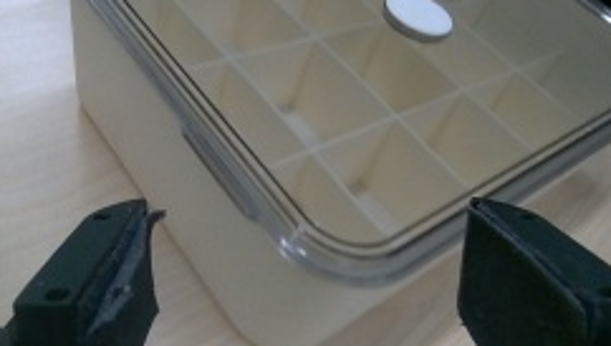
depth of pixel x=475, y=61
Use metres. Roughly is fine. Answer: Measured from the camera, pixel x=475, y=61 is 0.35 metres away.
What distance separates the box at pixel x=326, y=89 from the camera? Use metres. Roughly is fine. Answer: From the lens, the box at pixel x=326, y=89 is about 0.30 metres away.
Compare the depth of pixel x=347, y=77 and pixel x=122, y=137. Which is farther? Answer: Looking at pixel x=347, y=77 and pixel x=122, y=137, the one further back is pixel x=347, y=77.
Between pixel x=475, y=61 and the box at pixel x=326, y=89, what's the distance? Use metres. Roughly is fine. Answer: A string stretched from pixel x=475, y=61 to the box at pixel x=326, y=89 would measure 0.11 metres.
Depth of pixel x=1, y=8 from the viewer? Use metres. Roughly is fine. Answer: From the viewpoint of this photo, pixel x=1, y=8 is 0.30 metres away.
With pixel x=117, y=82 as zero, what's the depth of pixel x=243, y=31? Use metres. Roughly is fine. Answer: The offset in depth of pixel x=243, y=31 relative to pixel x=117, y=82 is 0.10 metres.
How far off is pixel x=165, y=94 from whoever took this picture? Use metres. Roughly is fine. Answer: Pixel x=165, y=94 sits 0.19 metres from the camera.
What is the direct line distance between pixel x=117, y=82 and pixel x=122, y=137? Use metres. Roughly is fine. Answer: Going straight from pixel x=117, y=82 to pixel x=122, y=137 covers 0.03 metres.
